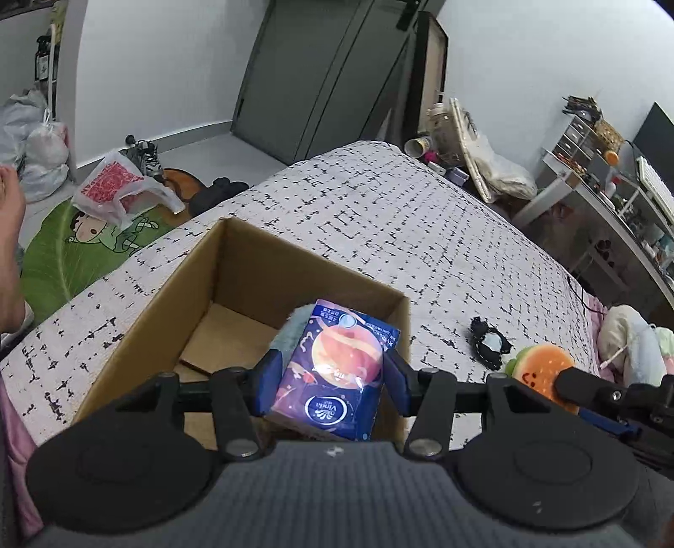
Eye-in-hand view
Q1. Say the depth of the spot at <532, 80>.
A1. 791 mm

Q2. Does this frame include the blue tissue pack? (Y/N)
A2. Y

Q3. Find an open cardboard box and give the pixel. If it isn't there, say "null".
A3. <189, 270>

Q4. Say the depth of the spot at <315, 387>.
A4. 132 mm

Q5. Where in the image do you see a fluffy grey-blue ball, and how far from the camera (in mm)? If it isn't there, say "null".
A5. <290, 329>, 207 mm

